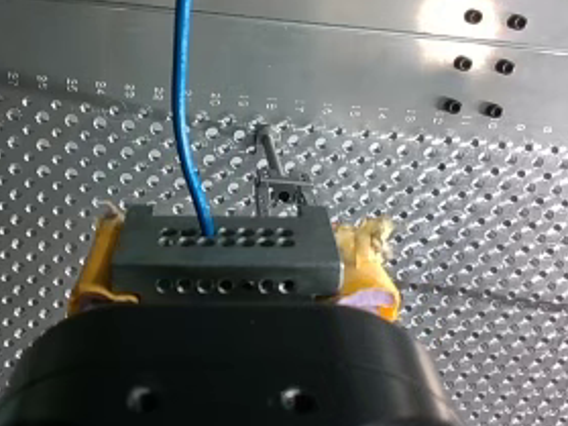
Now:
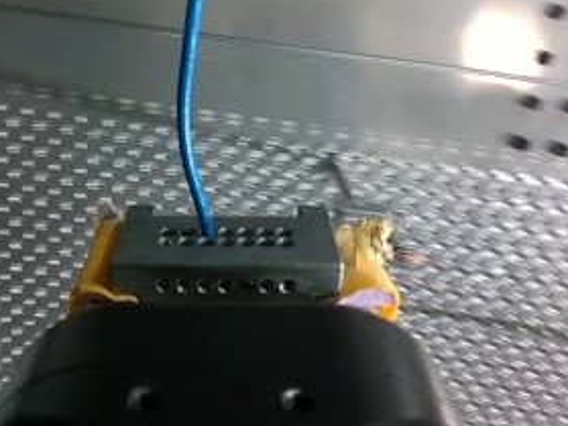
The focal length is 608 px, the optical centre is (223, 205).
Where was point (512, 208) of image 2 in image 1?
[443, 172]
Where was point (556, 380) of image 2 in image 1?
[495, 342]
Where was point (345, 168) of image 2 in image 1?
[274, 139]
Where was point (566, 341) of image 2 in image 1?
[504, 303]
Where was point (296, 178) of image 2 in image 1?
[224, 152]
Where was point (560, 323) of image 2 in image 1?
[497, 285]
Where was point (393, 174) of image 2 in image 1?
[323, 143]
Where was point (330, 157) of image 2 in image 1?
[260, 129]
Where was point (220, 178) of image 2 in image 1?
[150, 155]
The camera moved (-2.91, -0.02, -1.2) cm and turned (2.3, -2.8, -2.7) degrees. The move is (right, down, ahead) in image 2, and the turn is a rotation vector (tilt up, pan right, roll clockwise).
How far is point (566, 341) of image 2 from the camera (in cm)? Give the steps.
Match in image 1: (504, 303)
Lens distortion: small
Corrected for the turn = (504, 303) rotated by (-2.3, 2.8, 2.7) degrees = (538, 345)
Disparity in x = 538 - 566 = -28 px
Pixels from centre = 538 - 223 = 315 px
Depth = (focal length * move right - pixels from centre * move ahead) / disparity = (608 * (-2.91) - 315 * (-1.2)) / (-28) = (-1769.28 - (-378)) / (-28) = -1391.28 / (-28) = 49.7 cm
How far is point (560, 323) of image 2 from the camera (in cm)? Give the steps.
Match in image 1: (497, 285)
Lens distortion: small
Corrected for the turn = (497, 285) rotated by (-2.3, 2.8, 2.7) degrees = (531, 326)
Disparity in x = 531 - 560 = -29 px
Pixels from centre = 531 - 223 = 308 px
Depth = (focal length * move right - pixels from centre * move ahead) / disparity = (608 * (-2.91) - 308 * (-1.2)) / (-29) = (-1769.28 - (-369.6)) / (-29) = -1399.68 / (-29) = 48.3 cm
